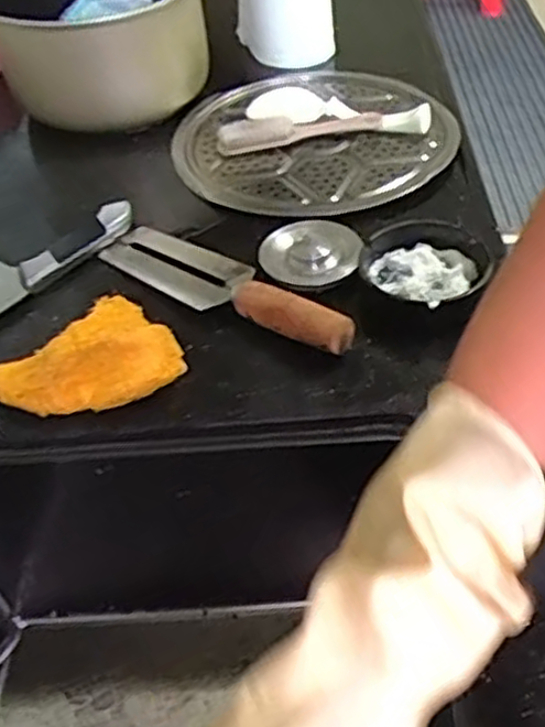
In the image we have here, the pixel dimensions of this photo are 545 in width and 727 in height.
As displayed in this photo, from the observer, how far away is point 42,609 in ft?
2.211

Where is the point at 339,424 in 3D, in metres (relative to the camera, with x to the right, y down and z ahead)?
(0.047, 0.042, 0.535)

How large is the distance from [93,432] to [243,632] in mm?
233

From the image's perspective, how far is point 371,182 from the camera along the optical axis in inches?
28.38

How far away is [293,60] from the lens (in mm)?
918

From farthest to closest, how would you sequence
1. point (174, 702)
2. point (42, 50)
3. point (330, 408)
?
point (42, 50), point (174, 702), point (330, 408)

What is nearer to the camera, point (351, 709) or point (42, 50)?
point (351, 709)

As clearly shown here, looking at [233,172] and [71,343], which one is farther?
[233,172]

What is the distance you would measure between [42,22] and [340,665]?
0.637m

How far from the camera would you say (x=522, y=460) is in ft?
0.970

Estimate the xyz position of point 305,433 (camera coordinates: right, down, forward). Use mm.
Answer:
(24, 48, 537)

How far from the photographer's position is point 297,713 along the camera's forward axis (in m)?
0.283

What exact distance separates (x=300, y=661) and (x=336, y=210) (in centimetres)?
47.4

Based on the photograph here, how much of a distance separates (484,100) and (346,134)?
207.1cm

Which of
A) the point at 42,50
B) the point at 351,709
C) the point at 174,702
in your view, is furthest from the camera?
the point at 42,50

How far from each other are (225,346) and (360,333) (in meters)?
0.102

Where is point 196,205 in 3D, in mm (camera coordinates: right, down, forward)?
(-72, -153, 764)

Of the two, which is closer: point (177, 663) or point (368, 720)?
point (368, 720)

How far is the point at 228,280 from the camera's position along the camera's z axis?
624 mm

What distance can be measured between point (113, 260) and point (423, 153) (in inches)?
12.43

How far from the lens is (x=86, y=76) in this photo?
803 millimetres

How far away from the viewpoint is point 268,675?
0.983ft

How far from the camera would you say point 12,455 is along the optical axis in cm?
54.8
